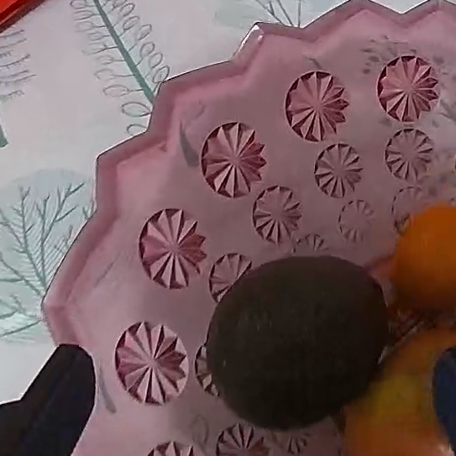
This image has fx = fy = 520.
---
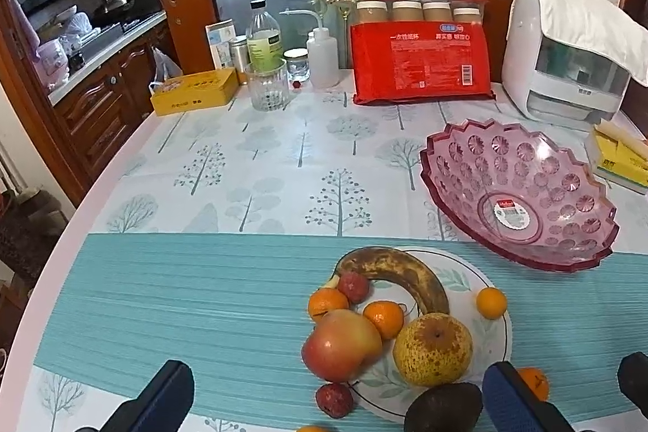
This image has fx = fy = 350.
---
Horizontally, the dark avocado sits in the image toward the right.
